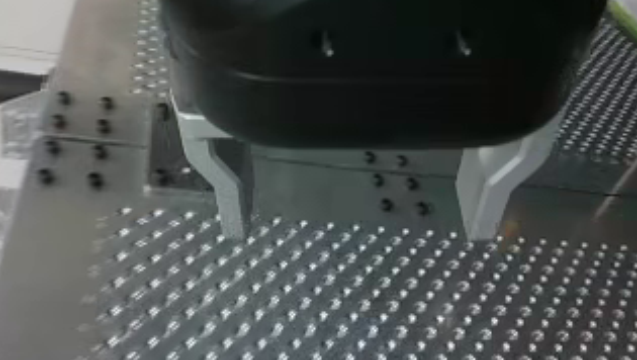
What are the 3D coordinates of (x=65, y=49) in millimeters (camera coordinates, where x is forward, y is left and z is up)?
(515, 211, 109)

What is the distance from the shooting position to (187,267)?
37.2 centimetres

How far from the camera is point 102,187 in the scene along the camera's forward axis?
1.332ft

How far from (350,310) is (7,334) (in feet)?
0.628

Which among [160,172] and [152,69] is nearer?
[160,172]

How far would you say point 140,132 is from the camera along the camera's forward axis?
459 mm

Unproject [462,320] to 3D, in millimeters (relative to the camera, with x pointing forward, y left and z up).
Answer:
(403, -94, -92)

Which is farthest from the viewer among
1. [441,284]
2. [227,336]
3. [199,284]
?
[441,284]

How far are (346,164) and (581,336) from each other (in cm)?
21.1

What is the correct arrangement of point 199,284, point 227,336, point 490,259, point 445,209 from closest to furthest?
point 227,336, point 199,284, point 490,259, point 445,209

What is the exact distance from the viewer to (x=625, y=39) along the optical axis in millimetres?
937

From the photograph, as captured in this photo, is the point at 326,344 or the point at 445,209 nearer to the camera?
the point at 326,344

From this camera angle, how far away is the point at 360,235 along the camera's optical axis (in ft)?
1.439

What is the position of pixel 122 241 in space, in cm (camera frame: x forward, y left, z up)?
(37.5, 12.0, -3.8)

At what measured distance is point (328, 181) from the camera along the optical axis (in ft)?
1.567

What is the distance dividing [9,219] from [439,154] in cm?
34.8

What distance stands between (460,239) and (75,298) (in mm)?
273

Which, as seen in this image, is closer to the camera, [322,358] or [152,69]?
[322,358]

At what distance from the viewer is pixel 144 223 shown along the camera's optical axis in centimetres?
39.3

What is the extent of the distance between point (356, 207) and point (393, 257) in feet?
0.173

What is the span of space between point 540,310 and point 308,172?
0.195 metres

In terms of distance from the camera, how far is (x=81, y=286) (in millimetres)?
342

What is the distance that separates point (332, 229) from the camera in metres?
0.436
